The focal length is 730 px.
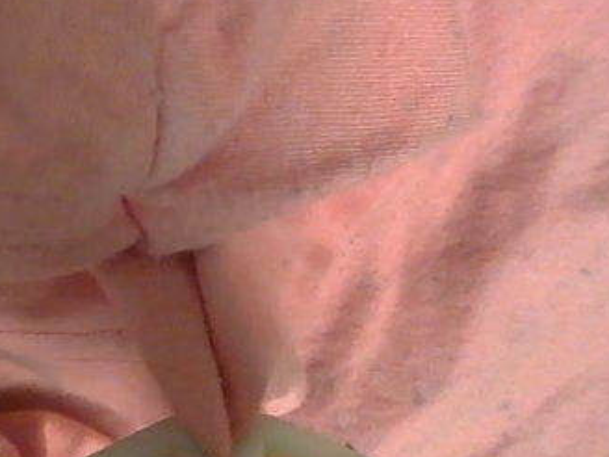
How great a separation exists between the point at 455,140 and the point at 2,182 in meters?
0.084

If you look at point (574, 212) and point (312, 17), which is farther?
point (574, 212)

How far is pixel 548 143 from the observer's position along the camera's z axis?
145mm

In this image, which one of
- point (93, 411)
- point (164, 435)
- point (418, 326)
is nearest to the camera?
point (164, 435)

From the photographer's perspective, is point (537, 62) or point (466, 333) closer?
point (537, 62)

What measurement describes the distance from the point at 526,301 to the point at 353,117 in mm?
78

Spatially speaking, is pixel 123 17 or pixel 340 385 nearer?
pixel 123 17

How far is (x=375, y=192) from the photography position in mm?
139

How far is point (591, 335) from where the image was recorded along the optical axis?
0.584ft

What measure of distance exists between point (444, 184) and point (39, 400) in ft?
0.285

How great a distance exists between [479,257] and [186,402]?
0.082 m

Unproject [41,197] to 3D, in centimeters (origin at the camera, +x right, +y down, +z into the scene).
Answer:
(-3.6, -0.4, 9.6)

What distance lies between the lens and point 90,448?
0.138 metres

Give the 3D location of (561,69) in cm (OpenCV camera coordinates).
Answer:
(4.7, -2.9, 13.8)

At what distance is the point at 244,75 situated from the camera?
0.321 feet

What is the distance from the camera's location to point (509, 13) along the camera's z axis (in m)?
0.129

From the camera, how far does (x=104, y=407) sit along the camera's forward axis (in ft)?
0.447

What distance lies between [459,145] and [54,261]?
0.258 feet

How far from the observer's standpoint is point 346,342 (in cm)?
15.6

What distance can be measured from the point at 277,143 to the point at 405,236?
0.051 metres

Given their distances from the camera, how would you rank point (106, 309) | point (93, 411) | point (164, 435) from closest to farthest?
point (164, 435), point (106, 309), point (93, 411)

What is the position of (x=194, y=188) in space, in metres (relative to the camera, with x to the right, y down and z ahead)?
(-0.016, -0.006, 0.102)

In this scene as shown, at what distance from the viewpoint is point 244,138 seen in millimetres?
102
